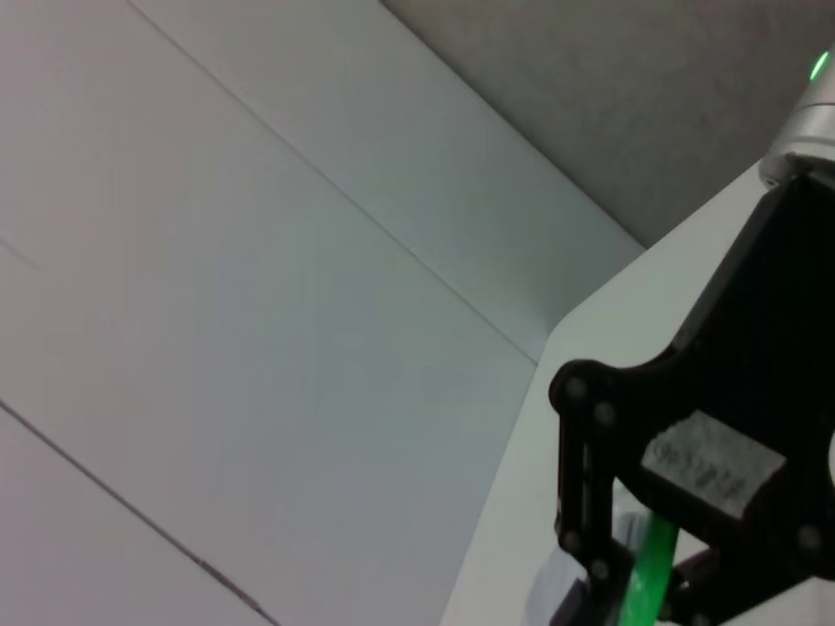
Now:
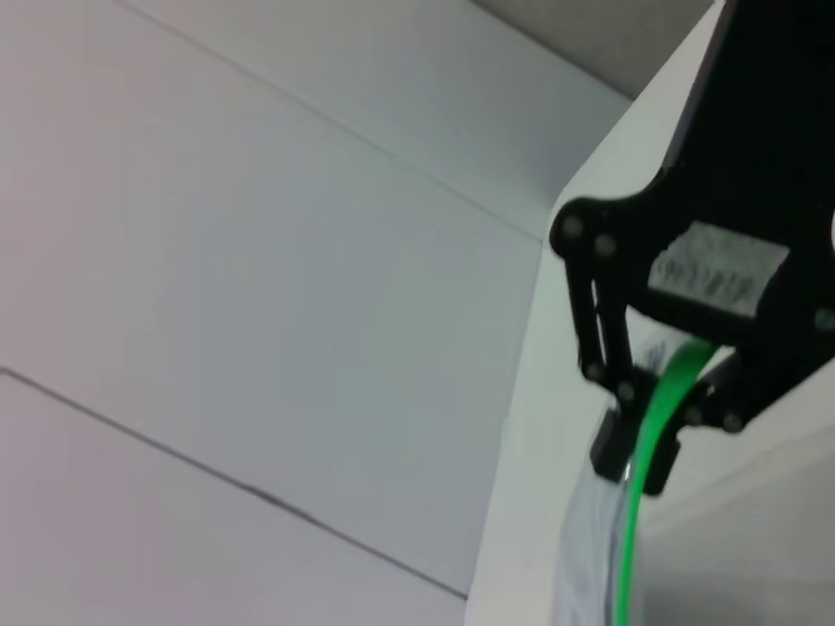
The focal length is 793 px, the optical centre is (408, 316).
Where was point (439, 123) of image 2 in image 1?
[456, 229]
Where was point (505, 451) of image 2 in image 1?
[465, 572]
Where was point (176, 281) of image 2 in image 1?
[173, 333]
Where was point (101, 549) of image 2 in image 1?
[37, 599]
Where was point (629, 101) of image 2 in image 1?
[640, 247]
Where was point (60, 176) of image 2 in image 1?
[83, 207]
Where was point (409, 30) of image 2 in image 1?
[443, 136]
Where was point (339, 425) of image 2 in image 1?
[305, 513]
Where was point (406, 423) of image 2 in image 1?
[371, 522]
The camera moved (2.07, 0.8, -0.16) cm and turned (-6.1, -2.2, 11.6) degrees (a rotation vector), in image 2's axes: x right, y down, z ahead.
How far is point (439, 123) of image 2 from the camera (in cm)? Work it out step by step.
Match in image 1: (456, 229)
Lens distortion: small
Without the rotation = (456, 229) rotated by (6.1, 2.2, -11.6) degrees = (460, 131)
Disparity in x = 460 - 439 = 21 px
Pixels from centre = 460 - 408 = 52 px
Depth = (focal length × move right - pixels from centre × move ahead) / disparity = (793 × 2.07 - 52 × (-0.16)) / 21 = (1641.51 - (-8.32)) / 21 = 1649.83 / 21 = 78.6 cm
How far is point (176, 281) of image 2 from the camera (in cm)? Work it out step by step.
Match in image 1: (173, 333)
Lens distortion: small
Without the rotation = (173, 333) rotated by (6.1, 2.2, -11.6) degrees = (205, 293)
Disparity in x = 205 - 176 = 29 px
Pixels from centre = 205 - 408 = -203 px
Depth = (focal length × move right - pixels from centre × move ahead) / disparity = (793 × 2.07 - (-203) × (-0.16)) / 29 = (1641.51 - 32.48) / 29 = 1609.03 / 29 = 55.5 cm
